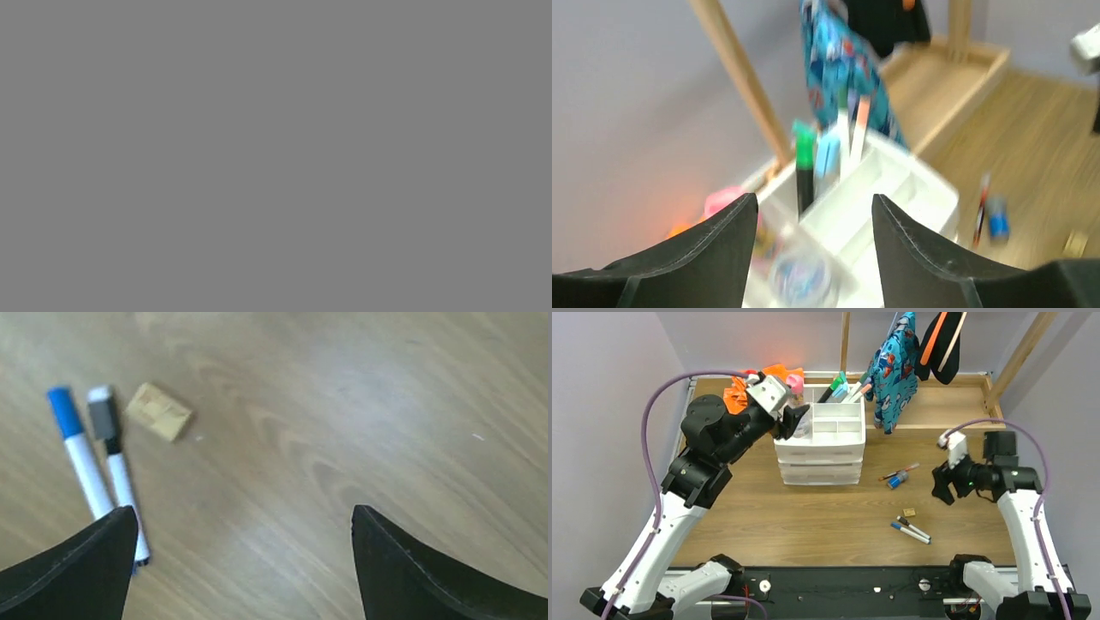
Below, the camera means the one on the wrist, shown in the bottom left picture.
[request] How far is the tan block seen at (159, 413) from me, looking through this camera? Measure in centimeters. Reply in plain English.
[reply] From the lens, the tan block seen at (159, 413) is about 27.5 cm away.
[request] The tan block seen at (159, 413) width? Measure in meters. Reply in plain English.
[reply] The tan block seen at (159, 413) has a width of 0.034 m.
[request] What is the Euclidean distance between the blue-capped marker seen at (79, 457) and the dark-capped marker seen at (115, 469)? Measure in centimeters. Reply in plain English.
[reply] A string stretched from the blue-capped marker seen at (79, 457) to the dark-capped marker seen at (115, 469) would measure 2.2 cm.
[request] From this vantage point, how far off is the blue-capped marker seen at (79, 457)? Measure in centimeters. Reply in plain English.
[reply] From the viewpoint of this photo, the blue-capped marker seen at (79, 457) is 28.2 cm away.
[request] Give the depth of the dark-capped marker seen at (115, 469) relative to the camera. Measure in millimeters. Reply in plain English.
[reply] From the lens, the dark-capped marker seen at (115, 469) is about 284 mm away.
